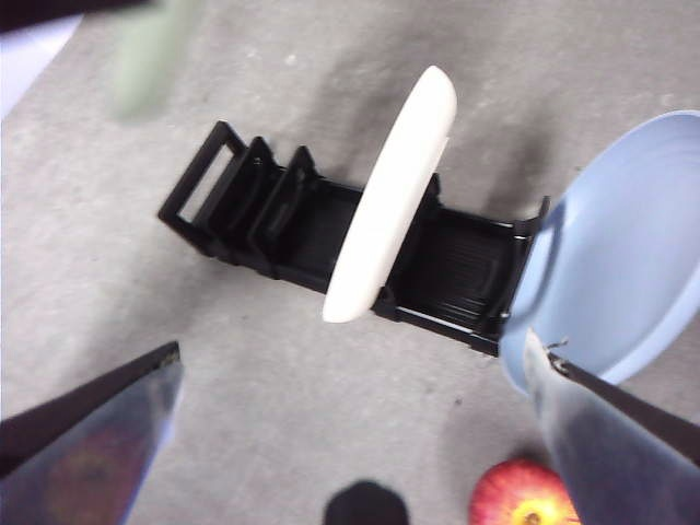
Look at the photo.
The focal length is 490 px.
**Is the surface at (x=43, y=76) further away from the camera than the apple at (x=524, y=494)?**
Yes

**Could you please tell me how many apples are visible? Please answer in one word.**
One

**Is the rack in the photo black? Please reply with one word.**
Yes

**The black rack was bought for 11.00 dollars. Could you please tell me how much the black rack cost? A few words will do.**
11.00 dollars

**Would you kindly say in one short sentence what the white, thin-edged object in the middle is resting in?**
The white object is resting in the black rack.

